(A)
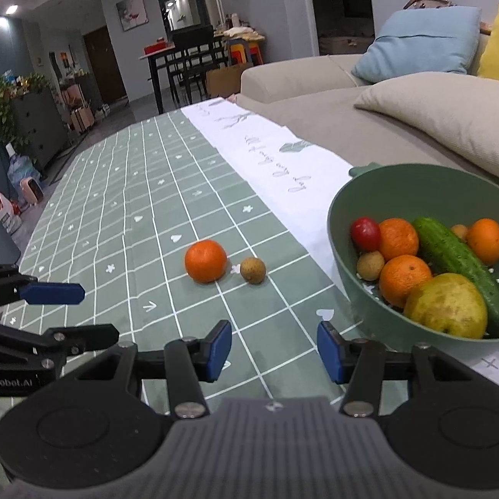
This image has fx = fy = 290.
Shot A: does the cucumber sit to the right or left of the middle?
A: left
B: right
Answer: B
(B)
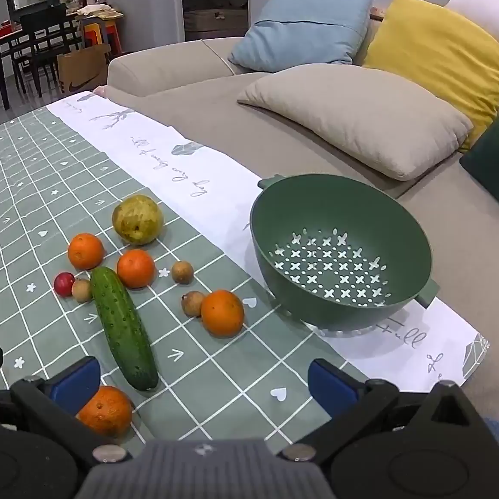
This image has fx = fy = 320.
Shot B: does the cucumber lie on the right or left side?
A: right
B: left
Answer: B
